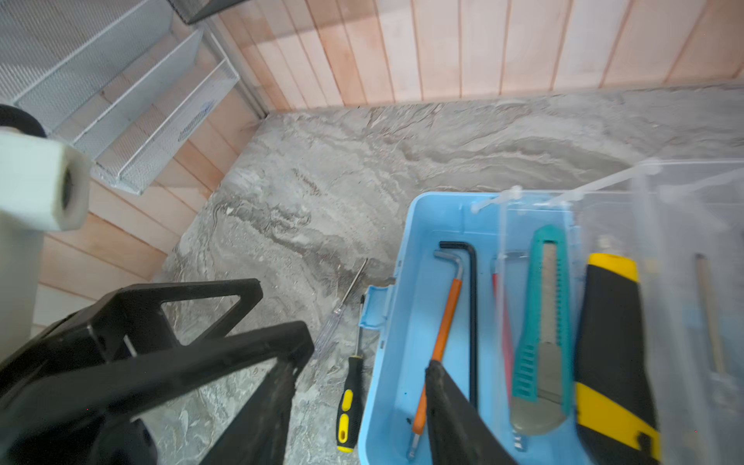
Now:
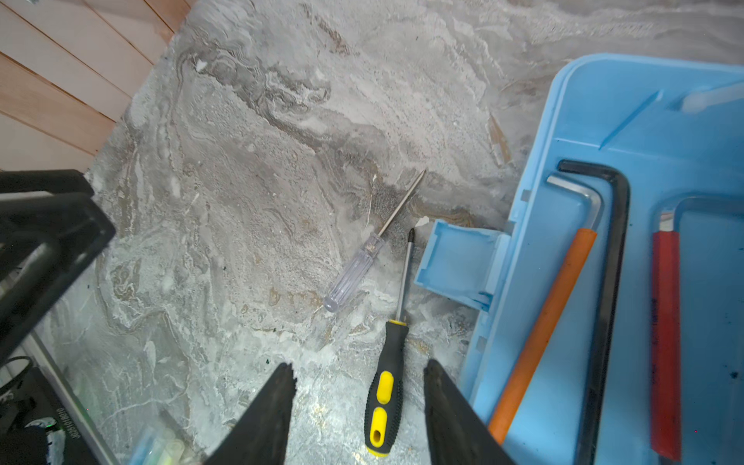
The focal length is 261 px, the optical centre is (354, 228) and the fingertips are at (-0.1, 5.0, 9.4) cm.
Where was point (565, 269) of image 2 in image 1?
[448, 304]
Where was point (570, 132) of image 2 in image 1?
[441, 226]
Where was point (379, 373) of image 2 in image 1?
[344, 392]
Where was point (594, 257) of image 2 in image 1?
[465, 295]
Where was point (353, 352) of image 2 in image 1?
[330, 387]
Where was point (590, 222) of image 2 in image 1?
[458, 274]
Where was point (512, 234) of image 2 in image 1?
[395, 284]
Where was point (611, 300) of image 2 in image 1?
[474, 317]
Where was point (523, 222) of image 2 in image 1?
[398, 277]
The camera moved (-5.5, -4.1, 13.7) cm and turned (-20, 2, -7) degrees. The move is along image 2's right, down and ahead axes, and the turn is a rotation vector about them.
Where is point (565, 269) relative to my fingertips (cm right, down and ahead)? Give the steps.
Same point in image 1: (448, 304)
Lens distortion: small
Corrected for the turn = (448, 304) rotated by (20, -2, 7) degrees = (430, 220)
Parallax in x = 430 - 565 = -135 px
Pixels from centre = 430 - 354 = 76 px
Depth = (focal length * move right - pixels from centre * move ahead) / parallax = (261 * (-5.5) - 76 * 13.7) / (-135) = (-1435.5 - 1041.2) / (-135) = -2476.7 / (-135) = 18.3 cm
Right of the camera ~ 14.9 cm
Down from the camera ~ 2.7 cm
From the fingertips = (right, down, depth) - fingertips = (14.9, 2.7, 18.3) - (-0.1, 5.0, 9.4) = (15.0, -2.3, 8.9) cm
Between the fingers? no
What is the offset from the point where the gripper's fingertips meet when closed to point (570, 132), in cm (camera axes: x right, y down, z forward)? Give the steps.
Same point in image 1: (441, 226)
Lens distortion: small
Corrected for the turn = (441, 226) rotated by (20, -2, 7) degrees = (441, 143)
Parallax in x = 441 - 570 = -129 px
Pixels from centre = 441 - 354 = 87 px
Depth = (focal length * move right - pixels from centre * move ahead) / parallax = (261 * (-5.5) - 87 * 13.7) / (-129) = (-1435.5 - 1191.9) / (-129) = -2627.4 / (-129) = 20.4 cm
Right of the camera ~ 17.0 cm
Down from the camera ~ -7.1 cm
From the fingertips = (right, down, depth) - fingertips = (17.0, -7.1, 20.4) - (-0.1, 5.0, 9.4) = (17.1, -12.1, 11.0) cm
Between the fingers? no
